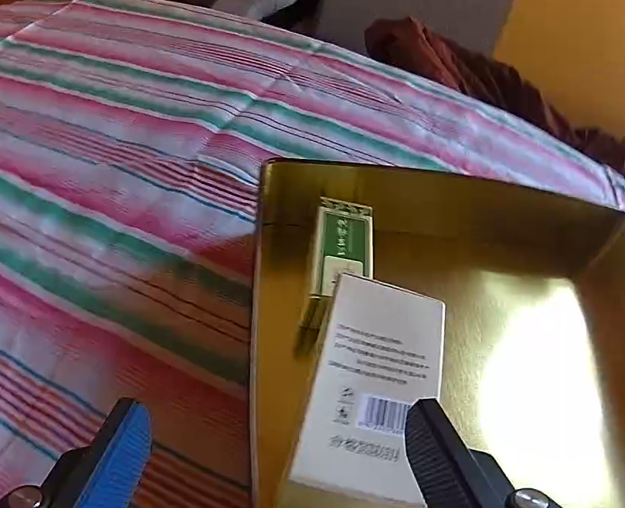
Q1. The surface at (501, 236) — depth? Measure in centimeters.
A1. 30.8 centimeters.

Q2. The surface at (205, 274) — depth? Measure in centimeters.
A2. 25.3 centimeters.

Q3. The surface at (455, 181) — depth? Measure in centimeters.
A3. 27.3 centimeters.

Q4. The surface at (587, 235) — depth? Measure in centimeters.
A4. 30.6 centimeters.

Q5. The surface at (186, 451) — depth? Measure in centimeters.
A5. 18.8 centimeters.

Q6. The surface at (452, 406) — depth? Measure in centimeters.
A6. 22.6 centimeters.

